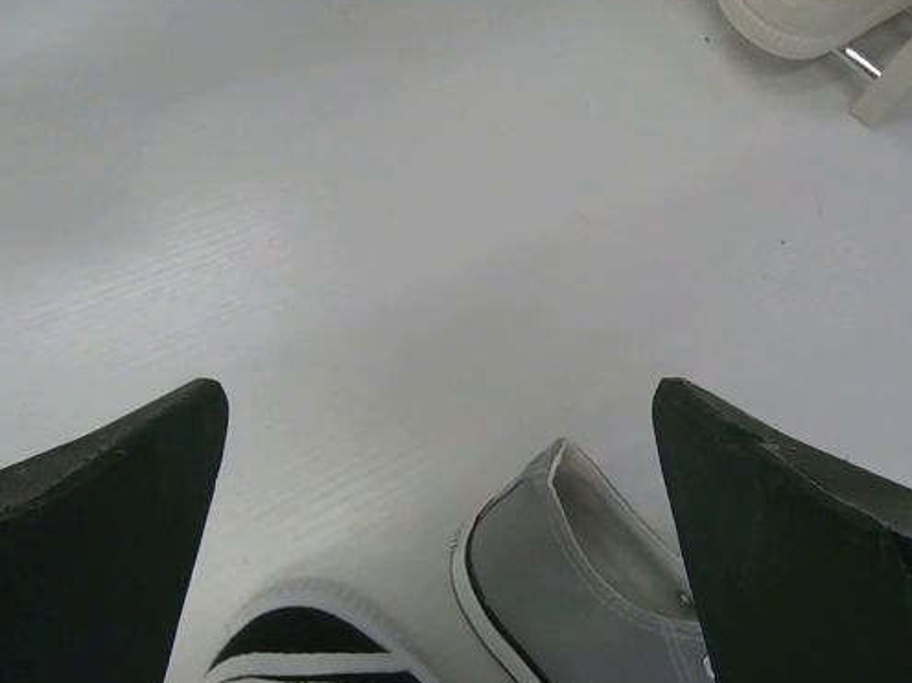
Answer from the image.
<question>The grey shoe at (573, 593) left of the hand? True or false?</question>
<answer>False.</answer>
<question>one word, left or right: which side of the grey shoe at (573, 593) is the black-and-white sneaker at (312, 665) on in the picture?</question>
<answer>Left.</answer>
